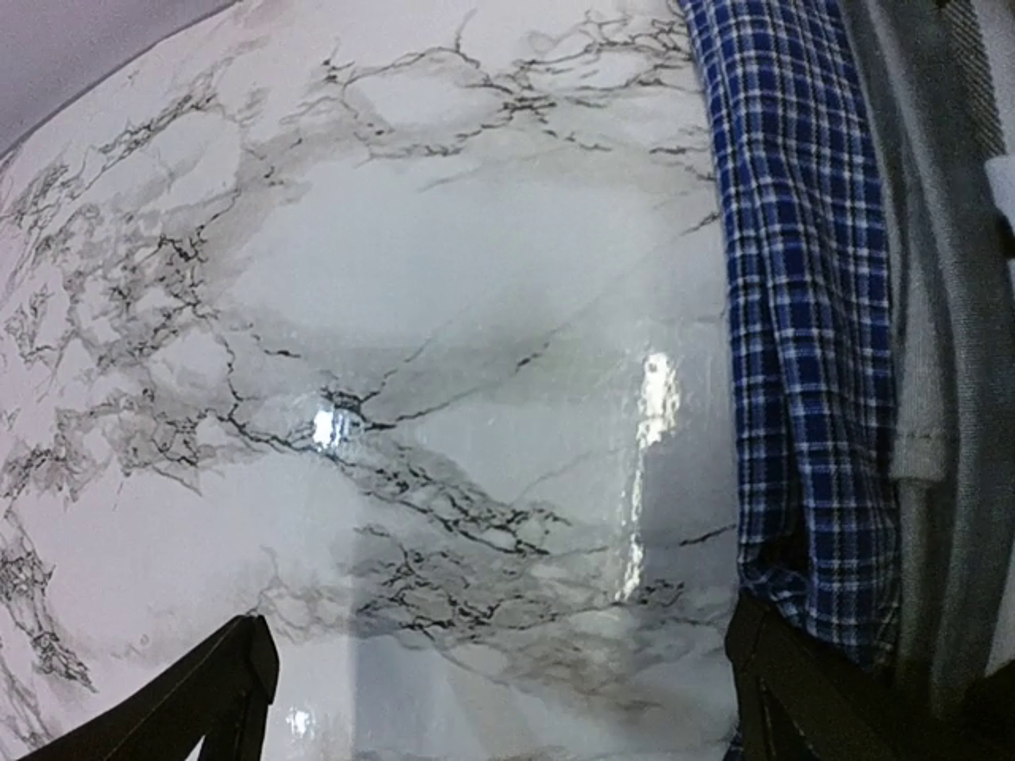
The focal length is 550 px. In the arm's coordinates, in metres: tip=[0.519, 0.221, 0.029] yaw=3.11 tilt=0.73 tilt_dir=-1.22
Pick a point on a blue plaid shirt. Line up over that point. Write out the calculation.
Blue plaid shirt: pixel (790, 130)
Going straight down, the gripper lands at: (527, 630)
Error right in the picture ≈ 0.065 m
Error up in the picture ≈ 0.099 m
Picture right, in the arm's axes = (cos(yaw), sin(yaw)) = (cos(3.11), sin(3.11)) = (-1.000, 0.032)
Picture up, in the arm's axes = (-sin(yaw), cos(yaw)) = (-0.032, -1.000)
Move = error right * picture right + error up * picture up = 0.065 * (-1.000, 0.032) + 0.099 * (-0.032, -1.000) = (-0.068, -0.097) m
New position = tip + move = (0.519, 0.221) + (-0.068, -0.097) = (0.451, 0.124) m
Distance to move = sqrt((-0.068)^2 + (-0.097)^2) = 0.118 m
Lined up already (within 0.02 m)? 0.118 >= 0.02, so no
